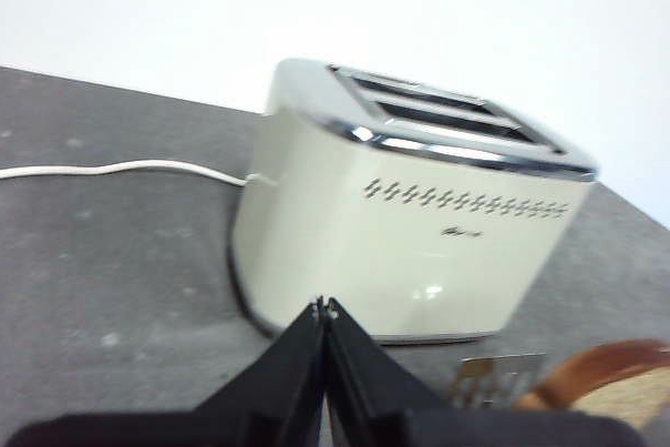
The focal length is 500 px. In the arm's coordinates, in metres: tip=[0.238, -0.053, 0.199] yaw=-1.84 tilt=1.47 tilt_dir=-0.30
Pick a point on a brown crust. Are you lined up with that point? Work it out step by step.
Brown crust: pixel (601, 365)
Spot straight below the gripper: below the image
Offset right in the image ≈ 0.150 m
Offset up in the image ≈ 0.074 m
Image right, in the arm's axes = (cos(yaw), sin(yaw)) = (cos(-1.84), sin(-1.84)) = (-0.266, -0.964)
Image up, in the arm's axes = (-sin(yaw), cos(yaw)) = (0.964, -0.266)
Move = offset right * image right + offset up * image up = 0.150 * (-0.266, -0.964) + 0.074 * (0.964, -0.266) = (0.031, -0.164) m
Goal = tip + move = (0.238, -0.053) + (0.031, -0.164) = (0.269, -0.217) m
Length of the move = sqrt(0.031^2 + (-0.164)^2) = 0.167 m
Lined up (within 0.02 m)? 0.167 >= 0.02, so no
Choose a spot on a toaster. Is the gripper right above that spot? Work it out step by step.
Toaster: pixel (415, 202)
Spot straight below the gripper: below the image
Offset right in the image ≈ 0.073 m
Offset up in the image ≈ 0.184 m
Image right, in the arm's axes = (cos(yaw), sin(yaw)) = (cos(-1.84), sin(-1.84)) = (-0.266, -0.964)
Image up, in the arm's axes = (-sin(yaw), cos(yaw)) = (0.964, -0.266)
Move = offset right * image right + offset up * image up = 0.073 * (-0.266, -0.964) + 0.184 * (0.964, -0.266) = (0.158, -0.119) m
Goal = tip + move = (0.238, -0.053) + (0.158, -0.119) = (0.396, -0.172) m
Length of the move = sqrt(0.158^2 + (-0.119)^2) = 0.198 m
Lined up (within 0.02 m)? 0.198 >= 0.02, so no
